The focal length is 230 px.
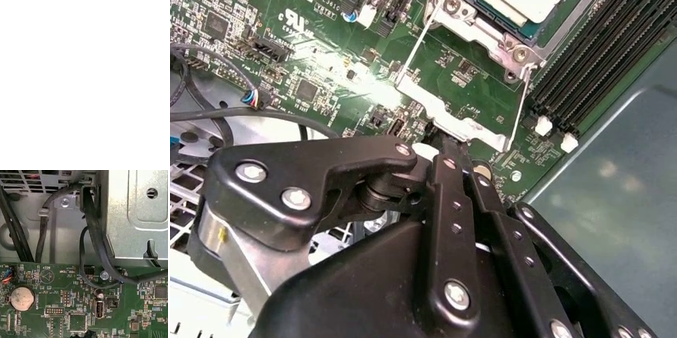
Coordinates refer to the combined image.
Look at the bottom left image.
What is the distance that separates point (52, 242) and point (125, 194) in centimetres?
10.9

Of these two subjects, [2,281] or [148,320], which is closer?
[2,281]

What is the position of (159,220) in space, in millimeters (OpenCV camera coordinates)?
(41, -18, 130)

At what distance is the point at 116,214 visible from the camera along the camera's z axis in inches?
5.02

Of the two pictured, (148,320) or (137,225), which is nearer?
(137,225)

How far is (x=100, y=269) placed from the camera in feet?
0.692

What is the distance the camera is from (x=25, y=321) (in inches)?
8.04

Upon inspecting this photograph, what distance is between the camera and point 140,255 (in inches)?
5.09

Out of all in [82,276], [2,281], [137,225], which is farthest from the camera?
[82,276]

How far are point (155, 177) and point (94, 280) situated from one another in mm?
109

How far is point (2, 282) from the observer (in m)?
0.182

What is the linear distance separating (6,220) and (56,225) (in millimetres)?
46

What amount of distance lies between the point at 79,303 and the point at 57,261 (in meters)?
0.044

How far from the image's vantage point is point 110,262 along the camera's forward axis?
145 millimetres

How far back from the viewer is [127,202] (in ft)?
0.422

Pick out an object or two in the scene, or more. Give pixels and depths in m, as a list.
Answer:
- motherboard (56, 322): 0.207 m

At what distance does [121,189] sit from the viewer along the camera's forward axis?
12.8 centimetres

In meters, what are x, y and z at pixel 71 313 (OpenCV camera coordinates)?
(-0.011, 0.053, 0.209)
